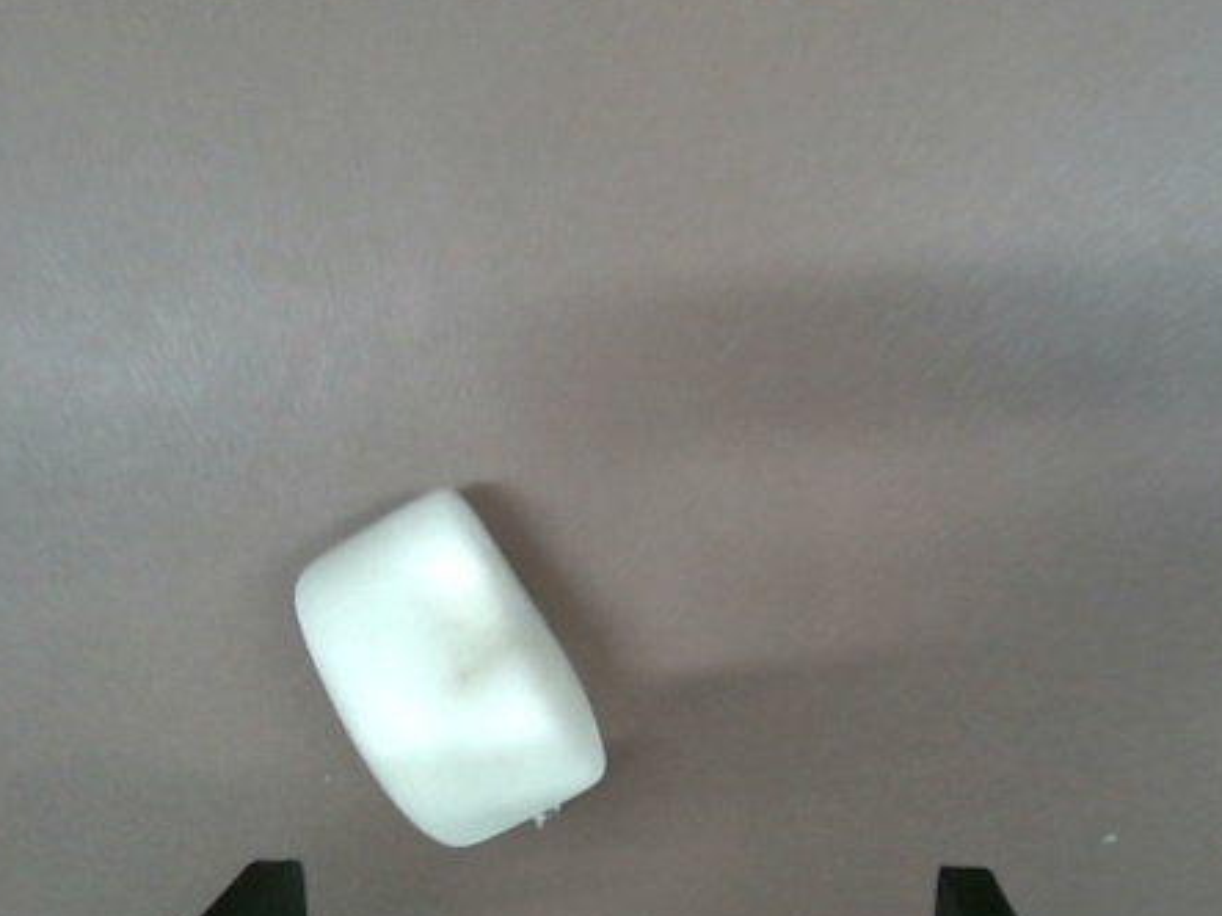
Check the length of the bun.
Answer: 6 cm
The bun less wide than 2.1 cm?
Answer: No
How far does the bun lie from the point of view of this shot?
Answer: 19 cm
